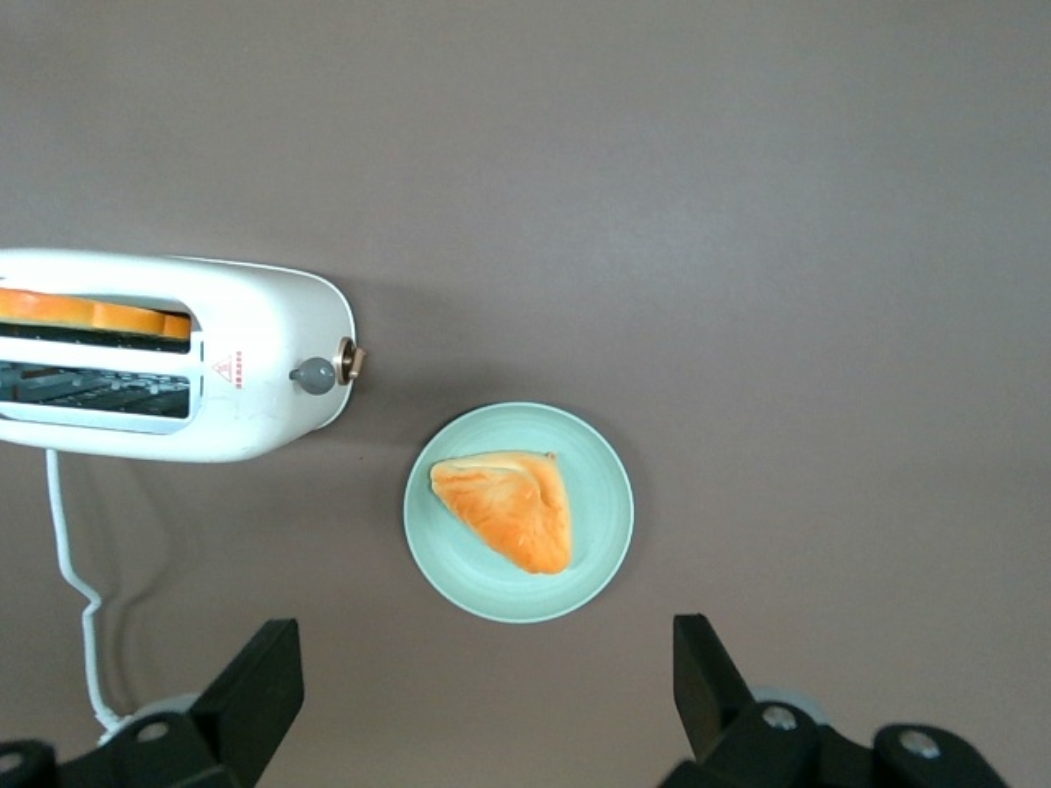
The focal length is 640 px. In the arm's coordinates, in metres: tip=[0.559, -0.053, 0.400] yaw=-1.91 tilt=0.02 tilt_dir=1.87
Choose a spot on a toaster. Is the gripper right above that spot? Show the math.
Toaster: pixel (260, 370)
Spot straight below the gripper: (531, 391)
Offset right in the picture ≈ -0.164 m
Offset up in the picture ≈ 0.039 m
Picture right, in the arm's axes = (cos(yaw), sin(yaw)) = (cos(-1.91), sin(-1.91)) = (-0.333, -0.943)
Picture up, in the arm's axes = (-sin(yaw), cos(yaw)) = (0.943, -0.333)
Move = offset right × picture right + offset up × picture up = -0.164 × (-0.333, -0.943) + 0.039 × (0.943, -0.333) = (0.091, 0.142) m
Goal = tip + move = (0.559, -0.053) + (0.091, 0.142) = (0.650, 0.089) m
Distance to move = √(0.091² + 0.142²) = 0.169 m
Lined up (within 0.02 m)? 0.169 ≥ 0.02, so no
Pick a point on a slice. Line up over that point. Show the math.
Slice: pixel (509, 493)
Spot straight below the gripper: (531, 391)
Offset right in the picture ≈ -0.018 m
Offset up in the picture ≈ -0.077 m
Picture right, in the arm's axes = (cos(yaw), sin(yaw)) = (cos(-1.91), sin(-1.91)) = (-0.333, -0.943)
Picture up, in the arm's axes = (-sin(yaw), cos(yaw)) = (0.943, -0.333)
Move = offset right × picture right + offset up × picture up = -0.018 × (-0.333, -0.943) + (-0.077) × (0.943, -0.333) = (-0.067, 0.043) m
Goal = tip + move = (0.559, -0.053) + (-0.067, 0.043) = (0.492, -0.010) m
Distance to move = √((-0.067)² + 0.043²) = 0.080 m
Lined up to begin with (within 0.02 m)? 0.080 ≥ 0.02, so no
